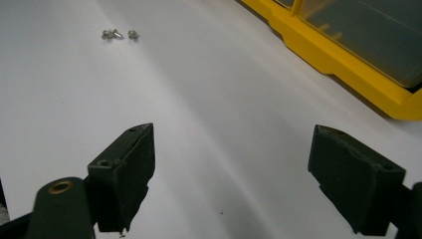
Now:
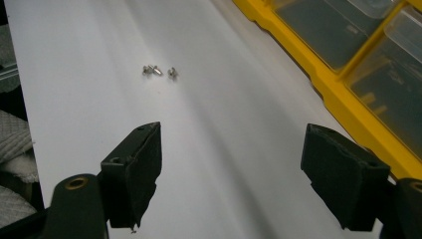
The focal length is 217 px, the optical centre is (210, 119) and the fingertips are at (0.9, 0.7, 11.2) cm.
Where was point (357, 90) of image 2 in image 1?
[313, 21]
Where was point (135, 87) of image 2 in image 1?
[96, 51]
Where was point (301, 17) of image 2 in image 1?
out of view
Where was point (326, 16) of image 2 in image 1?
out of view
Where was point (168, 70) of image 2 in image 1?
[128, 31]
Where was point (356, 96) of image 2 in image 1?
[312, 26]
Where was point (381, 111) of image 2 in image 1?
[339, 36]
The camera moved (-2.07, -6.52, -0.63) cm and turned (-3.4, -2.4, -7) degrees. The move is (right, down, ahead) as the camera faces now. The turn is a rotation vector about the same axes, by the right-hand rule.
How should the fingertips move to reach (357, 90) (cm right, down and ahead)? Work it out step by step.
In image 1: (313, 21)
Lens distortion: small
Corrected for the turn = (313, 21) rotated by (3.4, 2.4, 7) degrees = (340, 17)
Disparity in y = 17 - 90 = -73 px
Pixels from centre = 17 - 119 = -102 px
Depth = (focal length × move down - pixels from centre × move ahead) / disparity = (217 × (-6.52) - (-102) × (-0.63)) / (-73) = (-1414.84 - 64.26) / (-73) = -1479.1 / (-73) = 20.3 cm
Right of the camera ≈ 13.9 cm
Down from the camera ≈ -2.7 cm
Offset = (right, down, depth) - fingertips = (13.9, -2.7, 20.3) - (0.9, 0.7, 11.2) = (13.0, -3.4, 9.1) cm
Between the fingers? no
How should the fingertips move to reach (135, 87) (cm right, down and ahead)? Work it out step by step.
In image 1: (96, 51)
Lens distortion: small
Corrected for the turn = (96, 51) rotated by (3.4, 2.4, 7) degrees = (115, 25)
Disparity in y = 25 - 87 = -62 px
Pixels from centre = 25 - 119 = -94 px
Depth = (focal length × move down - pixels from centre × move ahead) / disparity = (217 × (-6.52) - (-94) × (-0.63)) / (-62) = (-1414.84 - 59.22) / (-62) = -1474.06 / (-62) = 23.8 cm
Right of the camera = (x - centre x) × depth / focal length = (135 - 210) × 23.8 / 217 = -8.2 cm
Down from the camera = (y - centre y) × depth / focal length = (87 - 119) × 23.8 / 217 = -3.5 cm
Offset = (right, down, depth) - fingertips = (-8.2, -3.5, 23.8) - (0.9, 0.7, 11.2) = (-9.1, -4.2, 12.6) cm
Between the fingers? no
